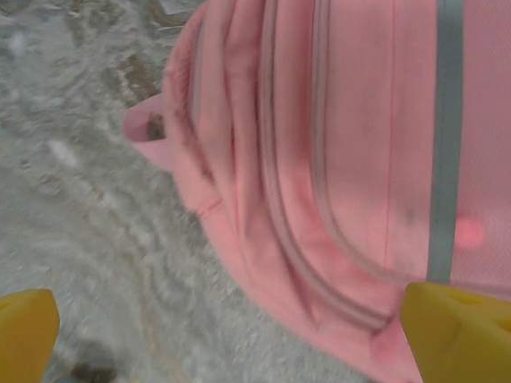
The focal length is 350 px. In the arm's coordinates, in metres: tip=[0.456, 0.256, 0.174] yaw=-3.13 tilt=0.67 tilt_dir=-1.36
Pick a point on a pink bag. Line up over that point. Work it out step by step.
Pink bag: pixel (335, 148)
Spot straight below the gripper: (257, 274)
Gap right in the picture ≈ 0.042 m
Gap up in the picture ≈ 0.061 m
Picture right, in the arm's axes = (cos(yaw), sin(yaw)) = (cos(-3.13), sin(-3.13)) = (-1.000, -0.012)
Picture up, in the arm's axes = (-sin(yaw), cos(yaw)) = (0.012, -1.000)
Move = gap right × picture right + gap up × picture up = 0.042 × (-1.000, -0.012) + 0.061 × (0.012, -1.000) = (-0.041, -0.062) m
New position = tip + move = (0.456, 0.256) + (-0.041, -0.062) = (0.415, 0.194) m
Length of the move = √((-0.041)² + (-0.062)²) = 0.074 m
Already lined up (within 0.02 m)? 0.074 ≥ 0.02, so no
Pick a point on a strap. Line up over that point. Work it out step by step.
Strap: pixel (440, 210)
Spot straight below the gripper: (257, 274)
Gap right in the picture ≈ 0.082 m
Gap up in the picture ≈ 0.029 m
Picture right, in the arm's axes = (cos(yaw), sin(yaw)) = (cos(-3.13), sin(-3.13)) = (-1.000, -0.012)
Picture up, in the arm's axes = (-sin(yaw), cos(yaw)) = (0.012, -1.000)
Move = gap right × picture right + gap up × picture up = 0.082 × (-1.000, -0.012) + 0.029 × (0.012, -1.000) = (-0.082, -0.030) m
New position = tip + move = (0.456, 0.256) + (-0.082, -0.030) = (0.374, 0.226) m
Length of the move = √((-0.082)² + (-0.030)²) = 0.087 m
Already lined up (within 0.02 m)? 0.087 ≥ 0.02, so no
